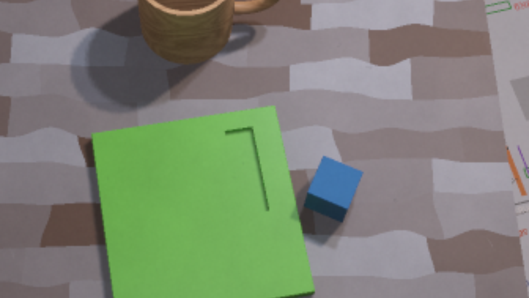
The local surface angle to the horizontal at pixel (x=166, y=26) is 89°.
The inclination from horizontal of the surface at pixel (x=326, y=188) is 1°.
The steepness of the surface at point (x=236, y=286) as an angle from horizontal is 0°.
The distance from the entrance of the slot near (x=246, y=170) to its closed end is 0.4 centimeters.
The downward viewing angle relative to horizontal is 68°.
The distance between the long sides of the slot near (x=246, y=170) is 2.1 centimeters.
